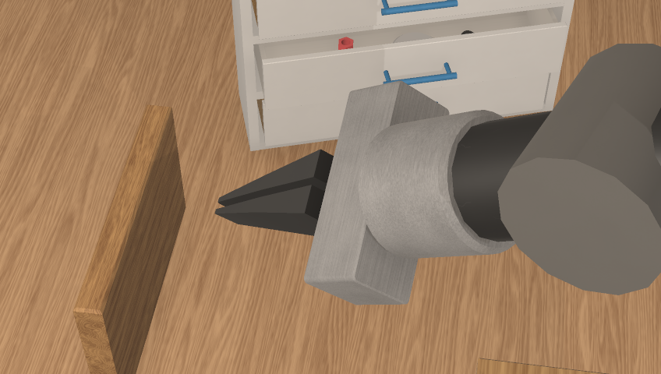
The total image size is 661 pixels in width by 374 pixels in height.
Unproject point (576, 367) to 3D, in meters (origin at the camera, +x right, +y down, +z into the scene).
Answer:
(0.378, 0.277, 1.814)

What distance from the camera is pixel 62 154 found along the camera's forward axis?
2.113 metres

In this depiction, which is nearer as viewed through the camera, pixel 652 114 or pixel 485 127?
pixel 652 114

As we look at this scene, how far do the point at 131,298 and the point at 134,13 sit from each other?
83.3 cm

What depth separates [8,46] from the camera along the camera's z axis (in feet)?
7.569

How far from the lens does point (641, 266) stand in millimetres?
474

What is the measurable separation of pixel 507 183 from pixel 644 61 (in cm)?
7.8

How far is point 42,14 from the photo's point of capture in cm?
237.1

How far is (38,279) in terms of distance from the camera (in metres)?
1.926

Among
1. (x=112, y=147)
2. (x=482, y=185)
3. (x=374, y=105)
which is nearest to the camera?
(x=482, y=185)

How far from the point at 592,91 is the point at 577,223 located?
0.183 feet

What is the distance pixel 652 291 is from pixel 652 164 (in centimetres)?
151.5

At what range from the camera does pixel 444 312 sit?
6.176 ft

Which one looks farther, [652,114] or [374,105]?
[374,105]

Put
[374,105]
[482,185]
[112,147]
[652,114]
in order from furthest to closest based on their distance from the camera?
[112,147] → [374,105] → [482,185] → [652,114]

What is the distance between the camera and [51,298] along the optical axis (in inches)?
74.81

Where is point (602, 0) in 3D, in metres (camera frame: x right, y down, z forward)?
(0.555, -0.380, 2.403)

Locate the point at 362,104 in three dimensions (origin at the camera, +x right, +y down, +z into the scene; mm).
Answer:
(17, -43, 619)

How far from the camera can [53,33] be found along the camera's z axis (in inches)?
91.86

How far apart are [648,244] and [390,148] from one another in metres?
0.146

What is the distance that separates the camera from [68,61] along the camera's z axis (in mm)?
2278

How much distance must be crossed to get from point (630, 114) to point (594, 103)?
0.016 metres
